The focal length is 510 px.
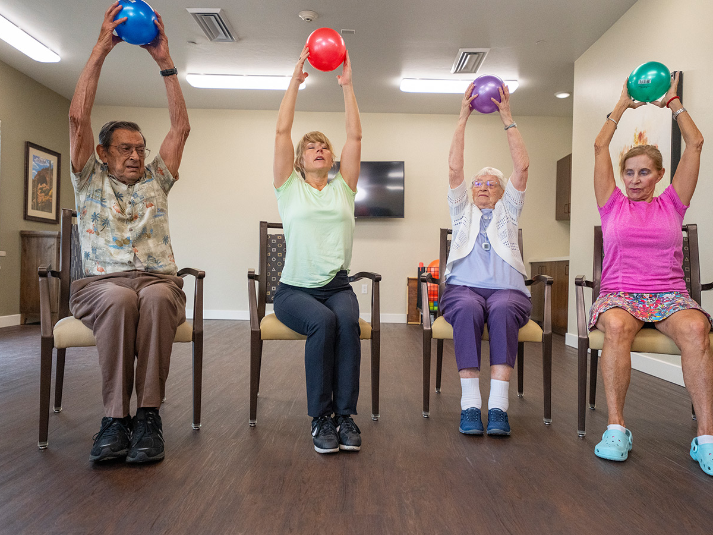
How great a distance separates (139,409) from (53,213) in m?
5.18

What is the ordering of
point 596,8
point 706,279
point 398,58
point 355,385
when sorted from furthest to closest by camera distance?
point 398,58 → point 596,8 → point 706,279 → point 355,385

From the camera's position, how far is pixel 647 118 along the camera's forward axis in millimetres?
3454

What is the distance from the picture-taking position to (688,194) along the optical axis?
6.53ft

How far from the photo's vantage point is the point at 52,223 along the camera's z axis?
5.98 m

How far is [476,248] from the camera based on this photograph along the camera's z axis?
7.30 feet

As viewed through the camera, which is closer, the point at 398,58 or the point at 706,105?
the point at 706,105

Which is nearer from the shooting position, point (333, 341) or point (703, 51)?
point (333, 341)

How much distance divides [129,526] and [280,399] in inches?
51.6

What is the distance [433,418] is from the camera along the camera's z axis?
7.22ft

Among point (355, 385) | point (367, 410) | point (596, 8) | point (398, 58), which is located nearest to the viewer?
point (355, 385)

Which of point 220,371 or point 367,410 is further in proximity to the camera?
point 220,371

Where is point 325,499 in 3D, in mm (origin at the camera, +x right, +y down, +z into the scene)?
(-82, 629, 1392)

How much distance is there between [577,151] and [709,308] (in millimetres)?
2190

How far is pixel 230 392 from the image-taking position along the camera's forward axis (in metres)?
2.65

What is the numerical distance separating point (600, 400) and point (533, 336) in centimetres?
74

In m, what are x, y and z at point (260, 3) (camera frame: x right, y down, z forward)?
(-0.71, -1.96, 3.83)

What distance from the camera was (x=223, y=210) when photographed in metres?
6.55

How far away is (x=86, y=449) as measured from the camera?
1.76 m

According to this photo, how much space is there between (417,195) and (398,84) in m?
1.47

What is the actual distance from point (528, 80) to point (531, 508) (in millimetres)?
4867

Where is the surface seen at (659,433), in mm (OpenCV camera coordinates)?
(1194, 653, 1999)

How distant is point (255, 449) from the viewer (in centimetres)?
179
